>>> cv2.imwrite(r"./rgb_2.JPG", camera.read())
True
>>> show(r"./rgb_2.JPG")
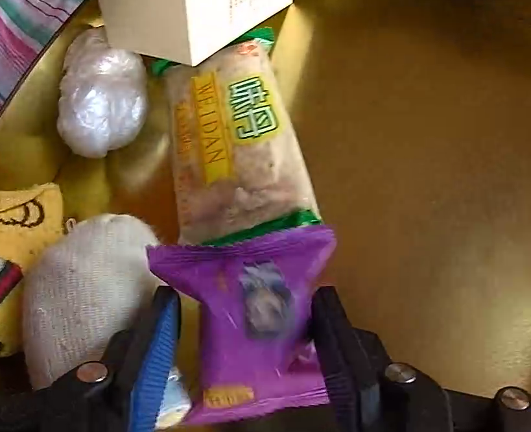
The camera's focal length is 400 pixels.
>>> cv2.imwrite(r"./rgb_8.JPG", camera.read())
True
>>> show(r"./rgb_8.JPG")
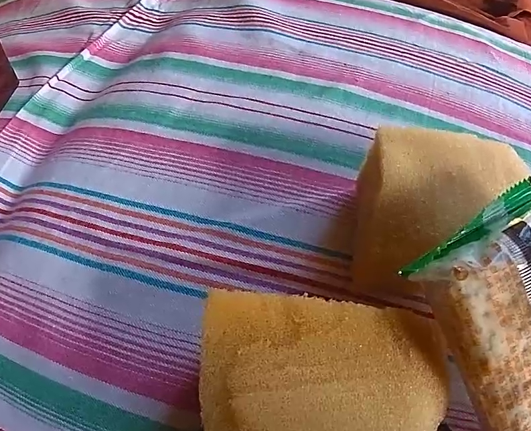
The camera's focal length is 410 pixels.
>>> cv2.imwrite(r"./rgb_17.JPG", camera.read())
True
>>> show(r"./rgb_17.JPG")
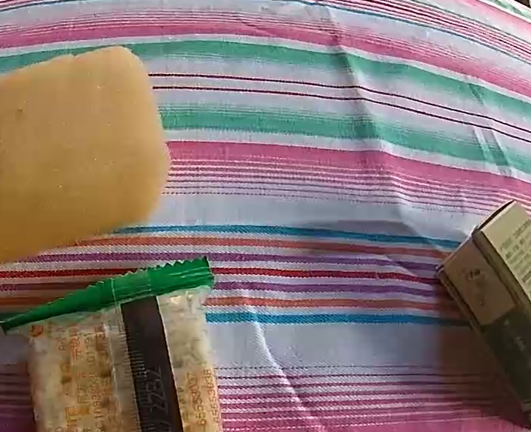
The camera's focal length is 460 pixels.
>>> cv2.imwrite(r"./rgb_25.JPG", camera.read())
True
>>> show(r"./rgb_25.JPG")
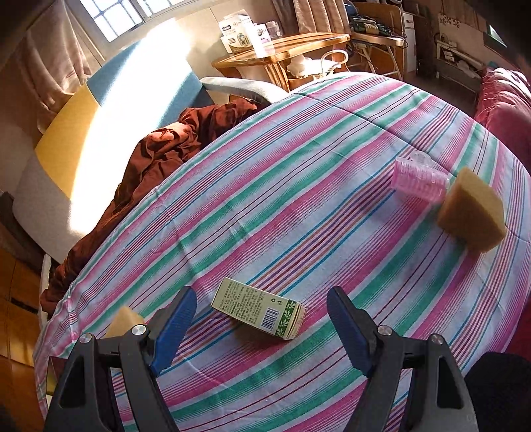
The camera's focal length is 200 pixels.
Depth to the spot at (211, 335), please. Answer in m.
about 0.179 m
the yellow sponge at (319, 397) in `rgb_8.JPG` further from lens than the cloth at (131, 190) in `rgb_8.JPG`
no
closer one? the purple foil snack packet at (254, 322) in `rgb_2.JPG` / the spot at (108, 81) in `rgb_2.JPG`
the purple foil snack packet at (254, 322) in `rgb_2.JPG`
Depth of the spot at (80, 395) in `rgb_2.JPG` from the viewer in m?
about 0.067 m
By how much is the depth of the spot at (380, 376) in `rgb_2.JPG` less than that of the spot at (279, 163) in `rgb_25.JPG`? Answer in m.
0.182 m
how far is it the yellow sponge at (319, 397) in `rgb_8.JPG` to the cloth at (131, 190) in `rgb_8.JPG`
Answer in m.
about 0.121 m
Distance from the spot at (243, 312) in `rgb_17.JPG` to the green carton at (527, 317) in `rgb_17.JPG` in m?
about 0.093 m
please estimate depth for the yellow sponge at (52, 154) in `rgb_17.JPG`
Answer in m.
about 0.116 m
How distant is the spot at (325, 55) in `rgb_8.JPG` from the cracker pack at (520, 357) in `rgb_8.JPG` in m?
about 0.201 m
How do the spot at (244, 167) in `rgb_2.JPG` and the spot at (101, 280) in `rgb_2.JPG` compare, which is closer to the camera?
the spot at (101, 280) in `rgb_2.JPG`
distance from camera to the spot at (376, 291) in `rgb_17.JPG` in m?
about 0.148 m
